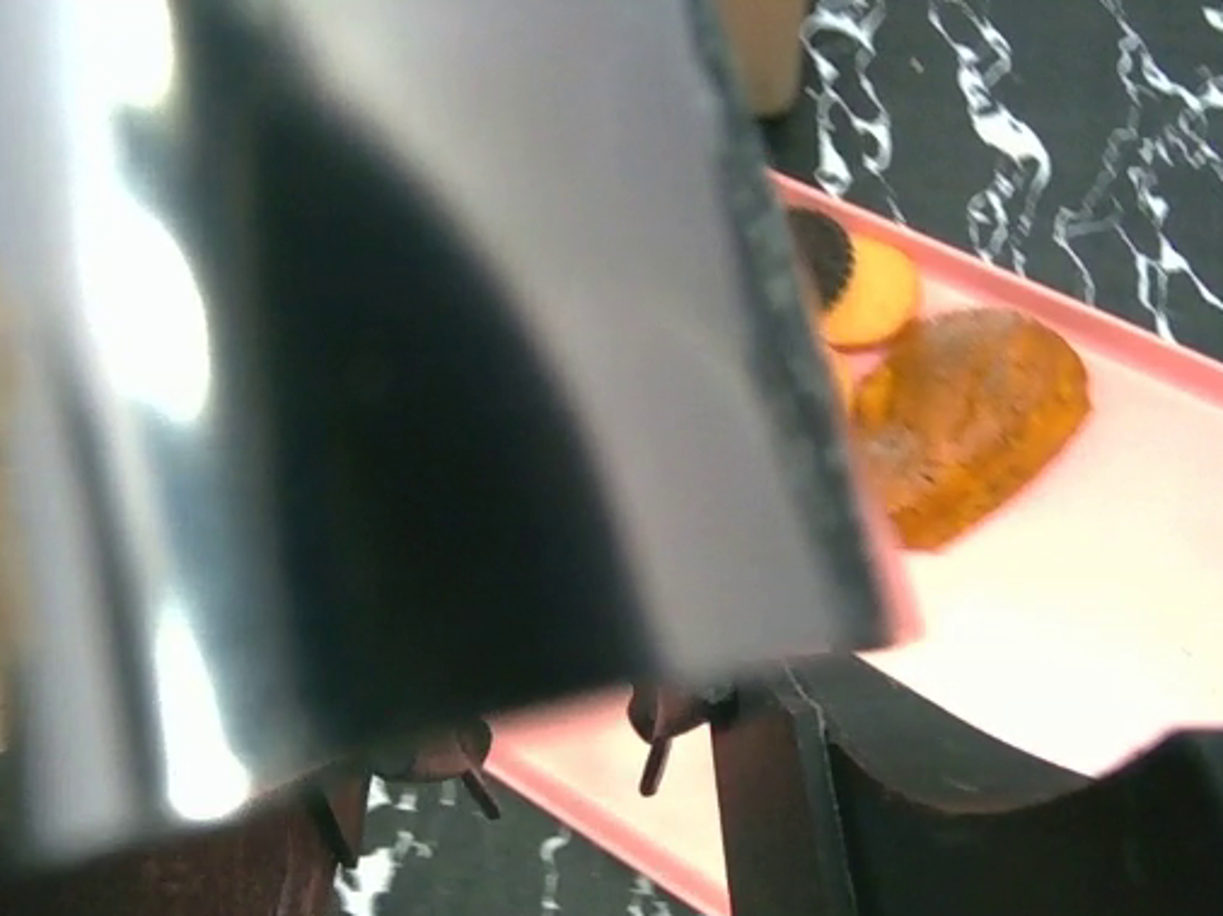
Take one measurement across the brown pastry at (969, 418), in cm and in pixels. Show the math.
Actual size ≈ 6.1 cm
Edge pixels: (908, 330), (1018, 489)
Size in pixels = √((1018 - 908)² + (489 - 330)²) = 193 px
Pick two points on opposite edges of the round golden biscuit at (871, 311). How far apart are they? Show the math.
Actual size ≈ 3.6 cm
Edge pixels: (857, 348), (897, 249)
Size in pixels = √((897 - 857)² + (348 - 249)²) = 107 px
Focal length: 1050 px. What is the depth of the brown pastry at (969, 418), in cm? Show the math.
Distance from the camera = focal length · actual size / size in pixels = 1050 · 6.1 / 193 = 33.2 cm
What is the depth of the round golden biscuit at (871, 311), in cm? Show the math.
Distance from the camera = focal length · actual size / size in pixels = 1050 · 3.6 / 107 = 35.3 cm
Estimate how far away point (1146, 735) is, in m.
0.30
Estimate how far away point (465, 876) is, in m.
0.32
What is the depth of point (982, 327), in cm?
32.4
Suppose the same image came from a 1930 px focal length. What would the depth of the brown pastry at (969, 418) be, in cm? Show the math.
Distance from the camera = focal length · actual size / size in pixels = 1930 · 6.1 / 193 = 61.0 cm
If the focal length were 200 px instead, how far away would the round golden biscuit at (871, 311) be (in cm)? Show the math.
Distance from the camera = focal length · actual size / size in pixels = 200 · 3.6 / 107 = 6.7 cm
